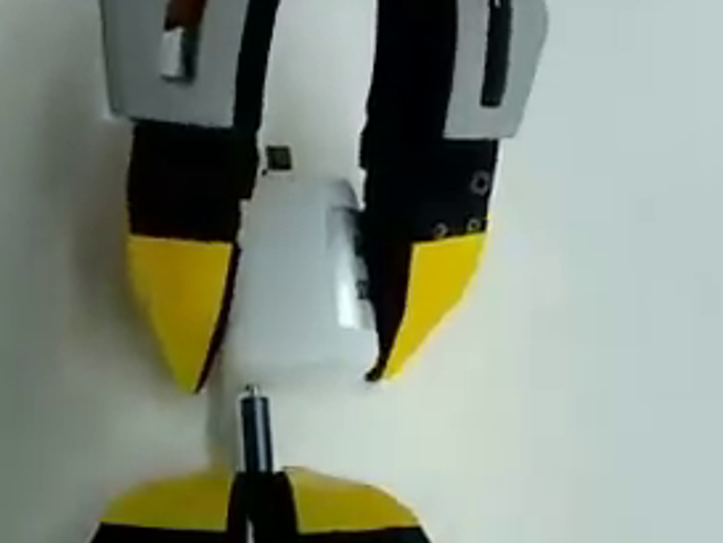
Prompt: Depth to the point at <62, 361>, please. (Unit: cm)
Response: About 13.2 centimetres

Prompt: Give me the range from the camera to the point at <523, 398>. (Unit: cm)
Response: About 16.2 centimetres

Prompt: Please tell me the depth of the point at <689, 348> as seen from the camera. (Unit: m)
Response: About 0.186 metres

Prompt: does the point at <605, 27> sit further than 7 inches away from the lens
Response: Yes

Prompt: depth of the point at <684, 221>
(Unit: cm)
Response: About 21.3 centimetres

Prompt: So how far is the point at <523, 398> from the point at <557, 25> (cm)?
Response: About 18.4 centimetres

